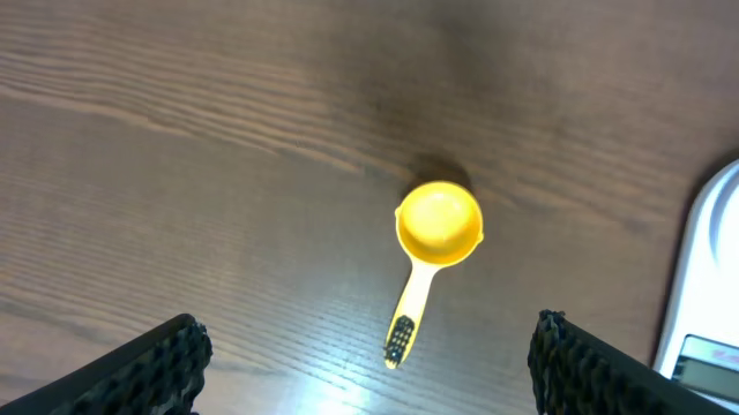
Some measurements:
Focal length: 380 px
Question: Quick one: depth of the point at (532, 30)? I need it in cm.
Answer: ~32.8 centimeters

Question: Of the point at (172, 251) and the point at (95, 370), which sits deeper in the scene?
Answer: The point at (172, 251)

Question: Does the point at (671, 44) fall at a range of less than 20 centimeters from the camera?
Answer: Nope

Question: Estimate depth: the point at (377, 148). I need it in cm.
Answer: ~32.7 centimeters

Question: What's the distance from my viewpoint to the point at (169, 341)? I need it in cm.
Answer: ~8.4 centimeters

Question: How much distance separates the camera from the point at (614, 179)? I need it in cm.
Answer: ~31.1 centimeters

Question: Measure how far the point at (377, 148) and the point at (172, 251) are from each other. I need it in cm.
Answer: ~20.2 centimeters

